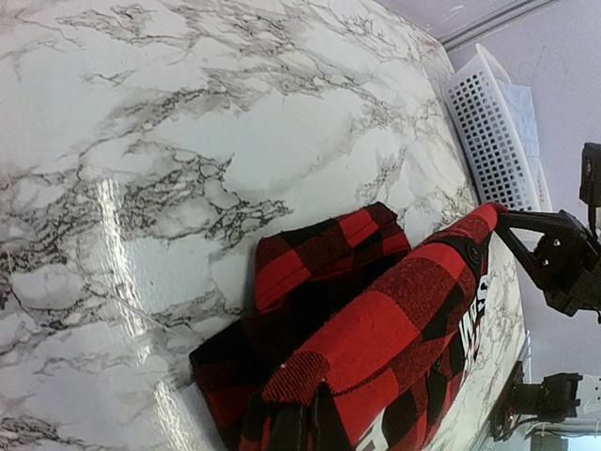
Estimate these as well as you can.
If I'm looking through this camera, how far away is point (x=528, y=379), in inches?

23.3

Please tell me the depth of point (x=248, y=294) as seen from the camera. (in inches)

7.6

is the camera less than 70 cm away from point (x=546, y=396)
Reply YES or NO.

YES

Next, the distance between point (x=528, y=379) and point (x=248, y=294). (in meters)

0.778

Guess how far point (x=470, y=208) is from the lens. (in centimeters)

45.0

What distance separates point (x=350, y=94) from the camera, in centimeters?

30.6

